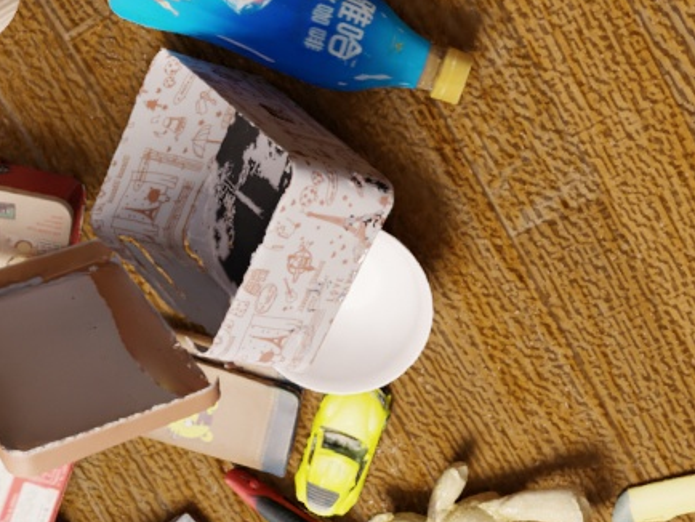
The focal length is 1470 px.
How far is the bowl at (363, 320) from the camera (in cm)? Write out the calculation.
Edges: (407, 248), (312, 391)
True span: about 11.0 cm
Apparent span = sqrt((407 - 312)^2 + (391 - 248)^2) = 172 px
Depth = focal length * true span / apparent span = 1470 * 11.0 / 172 = 94.0 cm
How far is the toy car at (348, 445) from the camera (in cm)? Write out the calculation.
Edges: (374, 389), (326, 517)
True span: about 9.4 cm
Apparent span = sqrt((374 - 326)^2 + (517 - 389)^2) = 137 px
Depth = focal length * true span / apparent span = 1470 * 9.4 / 137 = 100.9 cm
